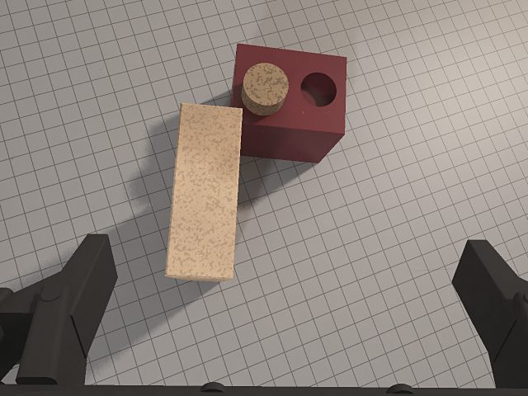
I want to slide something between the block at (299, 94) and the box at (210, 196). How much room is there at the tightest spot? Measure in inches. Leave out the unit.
1.1
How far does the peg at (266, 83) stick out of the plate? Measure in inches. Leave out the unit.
0.7
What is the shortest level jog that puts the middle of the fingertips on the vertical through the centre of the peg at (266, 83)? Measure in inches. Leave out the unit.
4.9
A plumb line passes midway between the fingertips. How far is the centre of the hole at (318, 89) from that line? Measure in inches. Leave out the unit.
5.5
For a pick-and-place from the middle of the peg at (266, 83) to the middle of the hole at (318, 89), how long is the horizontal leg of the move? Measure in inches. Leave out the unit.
1.6
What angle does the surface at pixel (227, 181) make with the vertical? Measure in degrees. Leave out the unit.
90
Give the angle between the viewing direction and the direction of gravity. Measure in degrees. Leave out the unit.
13
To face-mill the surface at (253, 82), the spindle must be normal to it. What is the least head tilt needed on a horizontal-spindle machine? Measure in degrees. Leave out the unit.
90
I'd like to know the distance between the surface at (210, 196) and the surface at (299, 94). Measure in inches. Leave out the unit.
5.6
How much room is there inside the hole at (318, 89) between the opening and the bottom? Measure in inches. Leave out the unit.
0.5
